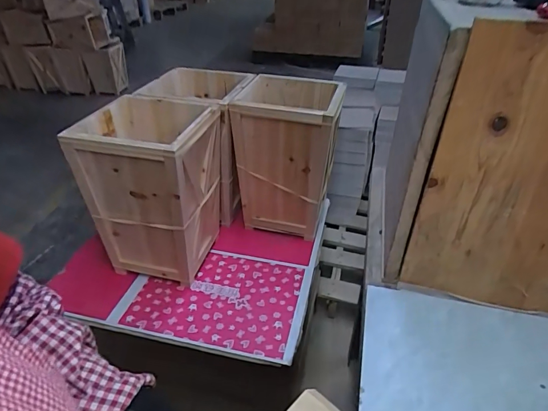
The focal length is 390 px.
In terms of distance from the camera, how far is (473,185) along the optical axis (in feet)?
1.546

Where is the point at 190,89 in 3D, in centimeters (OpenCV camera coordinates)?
(-25.2, -35.3, 118.3)

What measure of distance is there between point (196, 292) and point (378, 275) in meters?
0.476

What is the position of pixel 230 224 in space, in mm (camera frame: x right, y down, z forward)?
(-124, 55, 1118)

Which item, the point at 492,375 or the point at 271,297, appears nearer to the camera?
the point at 492,375

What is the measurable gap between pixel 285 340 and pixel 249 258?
27.1cm

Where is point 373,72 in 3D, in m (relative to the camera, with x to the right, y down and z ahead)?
(0.462, -0.620, 1.818)

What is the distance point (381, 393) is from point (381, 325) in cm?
9.4

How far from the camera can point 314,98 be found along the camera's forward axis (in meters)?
1.100

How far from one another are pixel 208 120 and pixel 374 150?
1.092 meters

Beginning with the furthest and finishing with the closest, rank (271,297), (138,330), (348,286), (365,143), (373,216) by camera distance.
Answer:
(365,143) > (348,286) > (271,297) > (138,330) > (373,216)

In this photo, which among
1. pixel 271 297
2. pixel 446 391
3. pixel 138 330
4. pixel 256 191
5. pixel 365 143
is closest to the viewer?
pixel 446 391

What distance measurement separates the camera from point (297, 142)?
91.2 cm

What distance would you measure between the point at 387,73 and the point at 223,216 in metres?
1.164

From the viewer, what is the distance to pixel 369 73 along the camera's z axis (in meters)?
1.808

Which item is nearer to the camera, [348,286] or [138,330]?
[138,330]

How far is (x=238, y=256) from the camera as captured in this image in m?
1.033

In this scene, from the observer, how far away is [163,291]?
3.058ft

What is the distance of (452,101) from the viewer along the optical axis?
1.411 ft

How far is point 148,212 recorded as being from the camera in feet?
2.688

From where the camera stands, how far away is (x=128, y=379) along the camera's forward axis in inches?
13.50

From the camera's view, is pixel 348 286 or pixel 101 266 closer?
pixel 101 266

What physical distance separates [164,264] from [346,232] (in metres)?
0.936
